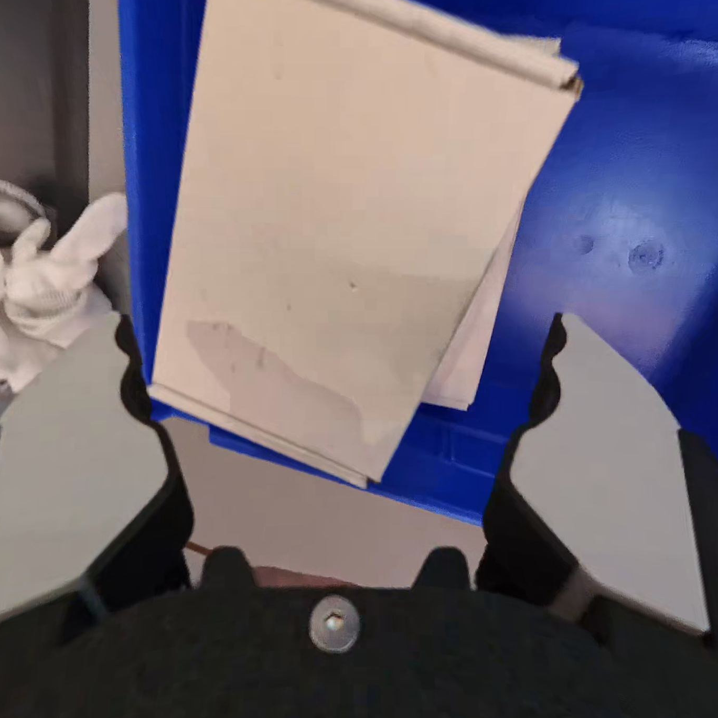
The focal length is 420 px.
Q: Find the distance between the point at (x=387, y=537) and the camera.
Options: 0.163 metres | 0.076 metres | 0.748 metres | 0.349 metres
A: 0.349 metres
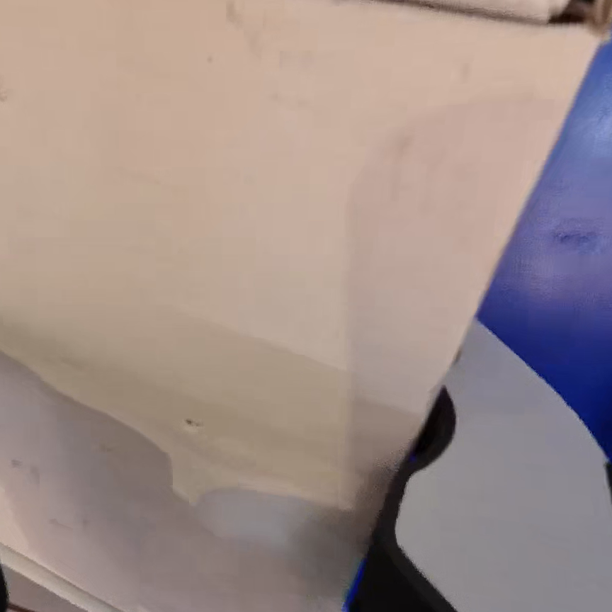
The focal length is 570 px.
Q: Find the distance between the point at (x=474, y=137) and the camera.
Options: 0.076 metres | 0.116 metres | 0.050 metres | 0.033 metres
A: 0.076 metres
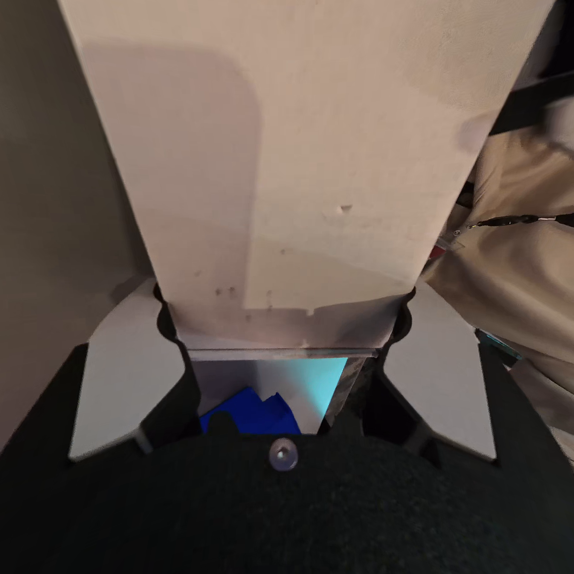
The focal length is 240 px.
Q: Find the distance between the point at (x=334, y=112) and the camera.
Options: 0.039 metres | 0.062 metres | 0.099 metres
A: 0.062 metres
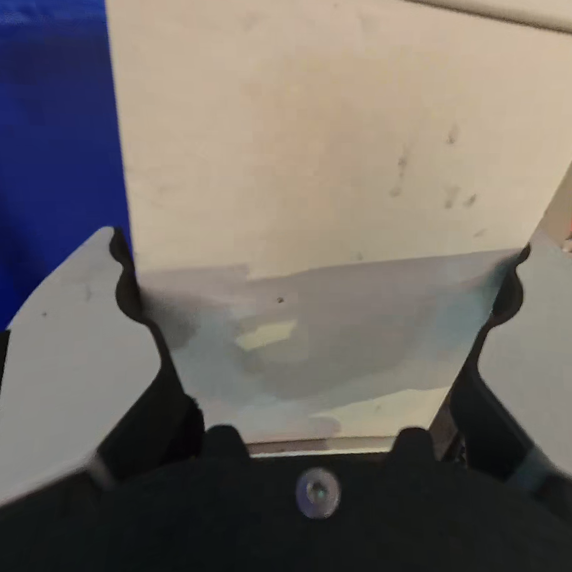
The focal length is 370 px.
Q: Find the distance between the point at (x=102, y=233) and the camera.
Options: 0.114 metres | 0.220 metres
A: 0.114 metres
